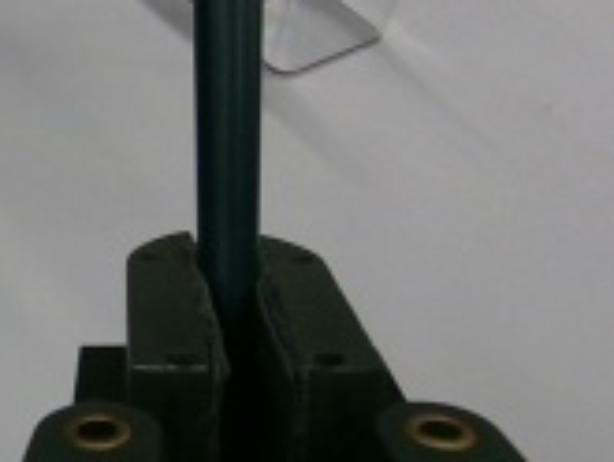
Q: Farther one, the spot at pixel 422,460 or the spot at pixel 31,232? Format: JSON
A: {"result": "spot at pixel 31,232"}
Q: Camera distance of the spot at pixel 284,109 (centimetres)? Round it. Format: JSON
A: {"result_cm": 29}
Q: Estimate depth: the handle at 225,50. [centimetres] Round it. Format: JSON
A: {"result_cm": 8}
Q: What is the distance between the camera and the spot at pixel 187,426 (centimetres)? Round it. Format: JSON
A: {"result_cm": 7}
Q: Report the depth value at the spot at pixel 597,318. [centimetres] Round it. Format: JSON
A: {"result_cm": 26}
